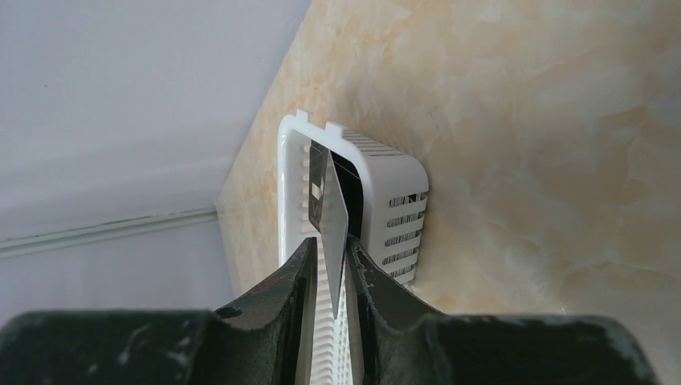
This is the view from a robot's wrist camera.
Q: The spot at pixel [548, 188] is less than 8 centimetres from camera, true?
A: No
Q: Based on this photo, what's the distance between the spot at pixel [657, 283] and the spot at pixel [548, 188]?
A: About 3.7 centimetres
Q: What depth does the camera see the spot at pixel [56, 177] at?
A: About 44.0 centimetres
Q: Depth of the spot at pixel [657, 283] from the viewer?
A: About 9.1 centimetres
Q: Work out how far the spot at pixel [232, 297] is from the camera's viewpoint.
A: About 77.6 centimetres
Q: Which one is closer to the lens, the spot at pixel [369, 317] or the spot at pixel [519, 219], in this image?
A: The spot at pixel [369, 317]
